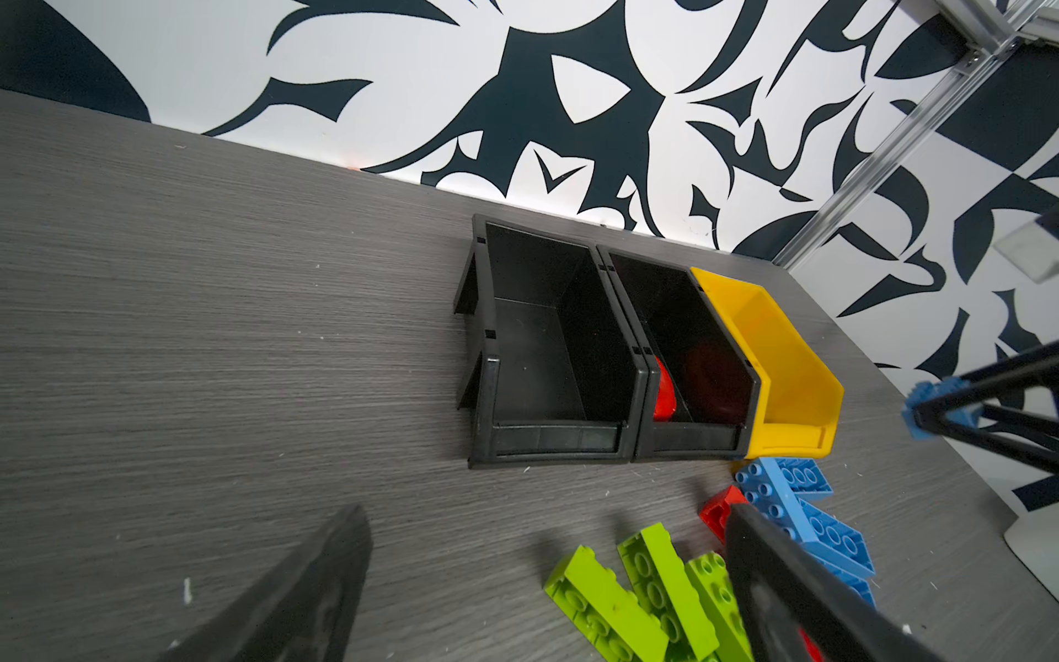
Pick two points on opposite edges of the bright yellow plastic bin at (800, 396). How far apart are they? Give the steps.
True span ≈ 18.9 cm
Edges: (754, 284), (805, 457)
Span in the image = √((805 − 754)² + (457 − 284)²) = 180 px
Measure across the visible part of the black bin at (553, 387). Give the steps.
True span ≈ 19.0 cm
Edges: (547, 234), (555, 460)
Span in the image = √((555 − 547)² + (460 − 234)²) = 226 px
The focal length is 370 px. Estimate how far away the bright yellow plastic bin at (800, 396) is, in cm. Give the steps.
Distance = focal length × true span / span in the image = 370 × 18.9 / 180 = 38.8 cm
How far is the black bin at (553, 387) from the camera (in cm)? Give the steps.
Distance = focal length × true span / span in the image = 370 × 19.0 / 226 = 31.1 cm
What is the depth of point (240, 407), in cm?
22.8
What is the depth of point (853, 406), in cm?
52.0
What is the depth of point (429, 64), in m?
0.42
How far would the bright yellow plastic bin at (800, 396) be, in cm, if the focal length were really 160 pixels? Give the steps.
Distance = focal length × true span / span in the image = 160 × 18.9 / 180 = 16.8 cm
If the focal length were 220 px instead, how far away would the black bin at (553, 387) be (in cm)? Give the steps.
Distance = focal length × true span / span in the image = 220 × 19.0 / 226 = 18.5 cm
